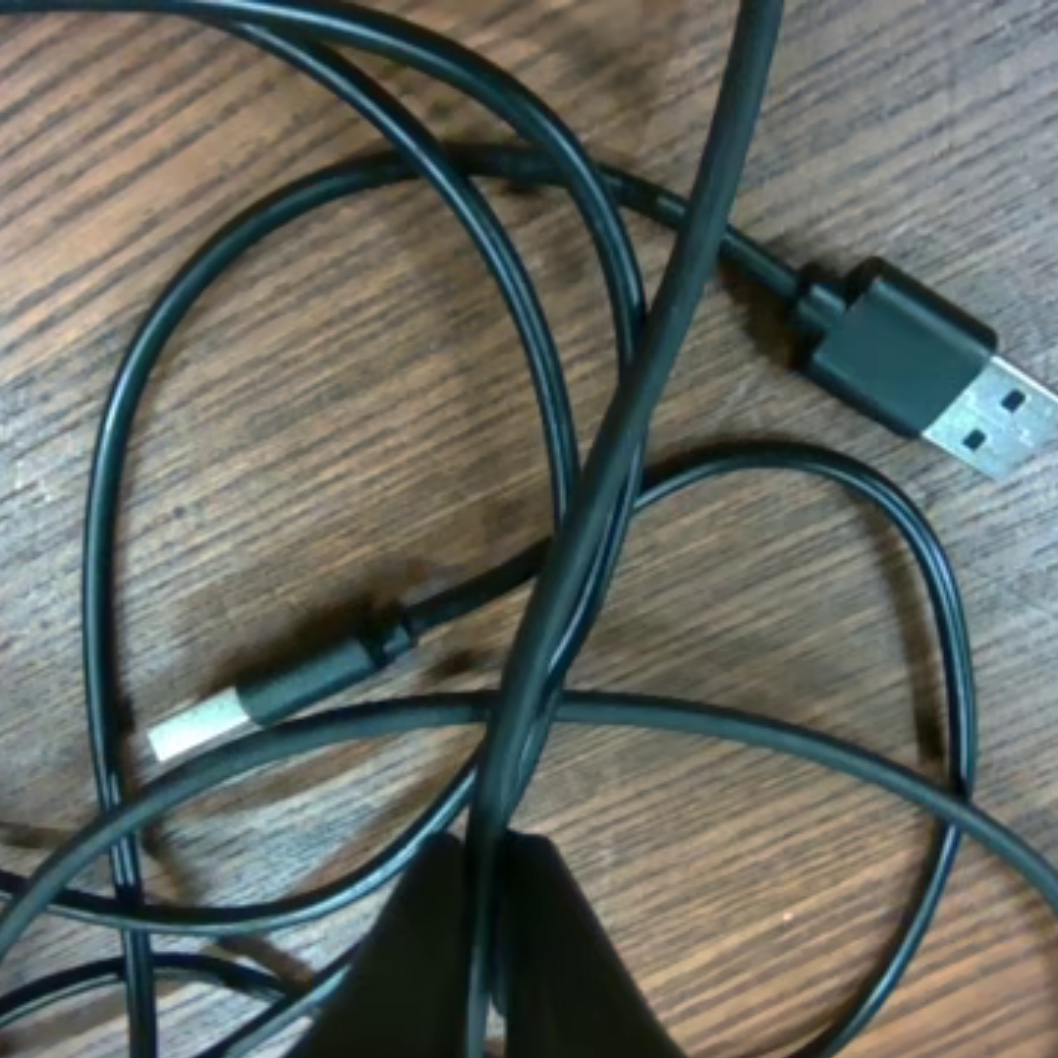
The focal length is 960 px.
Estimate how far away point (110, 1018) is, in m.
0.139
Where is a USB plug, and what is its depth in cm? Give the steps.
Location: (897, 352)
Opposite edges: (890, 425), (962, 310)
Size in the image = √((962 − 890)² + (425 − 310)²) = 136 px
True size ≈ 1.4 cm
Depth = focal length × true size / size in the image = 960 × 1.4 / 136 = 9.9 cm
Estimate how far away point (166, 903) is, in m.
0.133
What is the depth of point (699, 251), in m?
0.095
